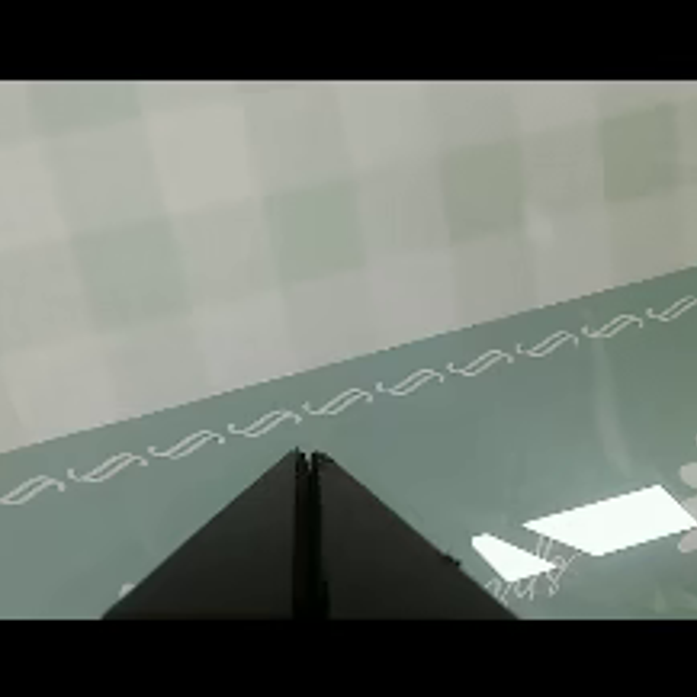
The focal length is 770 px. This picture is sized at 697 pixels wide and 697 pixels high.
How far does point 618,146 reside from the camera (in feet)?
1.174

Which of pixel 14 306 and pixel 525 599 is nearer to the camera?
pixel 14 306

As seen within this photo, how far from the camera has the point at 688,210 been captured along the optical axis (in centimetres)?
37.5

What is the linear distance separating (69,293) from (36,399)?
0.152ft

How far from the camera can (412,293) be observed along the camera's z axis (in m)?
0.347

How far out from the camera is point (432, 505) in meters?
0.372

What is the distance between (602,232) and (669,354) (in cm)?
7.4

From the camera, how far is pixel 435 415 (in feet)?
1.192

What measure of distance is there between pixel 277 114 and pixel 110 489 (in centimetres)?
17.4

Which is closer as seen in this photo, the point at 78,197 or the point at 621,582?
the point at 78,197

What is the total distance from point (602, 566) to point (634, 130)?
0.218m

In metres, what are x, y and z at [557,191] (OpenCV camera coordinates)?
(0.095, -0.072, 0.355)

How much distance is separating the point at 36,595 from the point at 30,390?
0.305 ft

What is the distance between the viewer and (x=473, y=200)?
0.345 metres

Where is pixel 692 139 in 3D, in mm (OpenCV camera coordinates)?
(160, -97, 367)

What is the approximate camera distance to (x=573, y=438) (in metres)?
0.385

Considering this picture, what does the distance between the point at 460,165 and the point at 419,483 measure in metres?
0.148

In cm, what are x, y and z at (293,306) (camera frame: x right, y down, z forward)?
(-2.4, -1.8, 33.4)

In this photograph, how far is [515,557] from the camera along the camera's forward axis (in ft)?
1.279

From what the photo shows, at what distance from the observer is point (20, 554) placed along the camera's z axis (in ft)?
1.067
